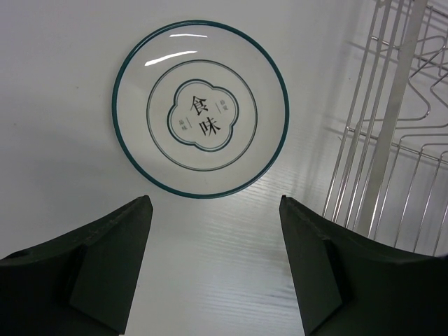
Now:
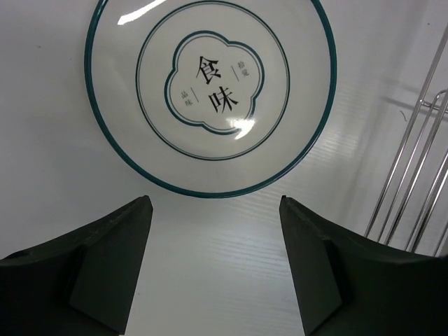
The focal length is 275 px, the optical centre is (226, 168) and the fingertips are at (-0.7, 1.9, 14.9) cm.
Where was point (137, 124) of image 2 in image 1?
[146, 143]
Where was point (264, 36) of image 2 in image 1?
[238, 84]
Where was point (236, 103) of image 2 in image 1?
[219, 129]
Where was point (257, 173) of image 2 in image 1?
[234, 180]
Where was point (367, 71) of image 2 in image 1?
[312, 108]
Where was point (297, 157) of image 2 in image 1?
[264, 168]
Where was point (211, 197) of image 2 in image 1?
[200, 198]
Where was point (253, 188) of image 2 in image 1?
[231, 191]
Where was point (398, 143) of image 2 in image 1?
[335, 160]
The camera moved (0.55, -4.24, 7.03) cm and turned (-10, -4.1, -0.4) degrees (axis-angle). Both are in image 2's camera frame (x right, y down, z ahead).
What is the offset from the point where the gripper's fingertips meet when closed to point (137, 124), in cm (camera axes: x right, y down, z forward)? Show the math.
In image 1: (146, 143)
Lens distortion: small
Corrected for the turn = (146, 143) rotated by (10, 4.1, 0.4) degrees = (165, 94)
Parallax in y = 94 - 124 = -30 px
Pixels from centre = 94 - 168 = -74 px
Depth = (focal length * move down - pixels from centre * move ahead) / parallax = (275 * (-4.24) - (-74) * 7.03) / (-30) = (-1166 - (-520.22)) / (-30) = -645.78 / (-30) = 21.5 cm
Right of the camera = (x - centre x) * depth / focal length = (137 - 226) * 21.5 / 275 = -7.0 cm
Down from the camera = (y - centre y) * depth / focal length = (124 - 168) * 21.5 / 275 = -3.4 cm
From the fingertips = (right, down, depth) - fingertips = (-7.0, -3.4, 21.5) - (-0.7, 1.9, 14.9) = (-6.3, -5.3, 6.6) cm
Between the fingers? no
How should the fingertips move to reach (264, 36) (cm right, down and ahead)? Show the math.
In image 1: (238, 84)
Lens distortion: small
Corrected for the turn = (238, 84) rotated by (10, 4.1, 0.4) degrees = (260, 27)
Parallax in y = 27 - 36 = -9 px, too small to triangulate
Depth ~ 20.9 cm
Right of the camera = (x - centre x) * depth / focal length = (264 - 226) * 20.9 / 275 = 2.9 cm
Down from the camera = (y - centre y) * depth / focal length = (36 - 168) * 20.9 / 275 = -10.0 cm
From the fingertips = (right, down, depth) - fingertips = (2.9, -10.0, 20.9) - (-0.7, 1.9, 14.9) = (3.6, -11.9, 6.0) cm
Between the fingers? no
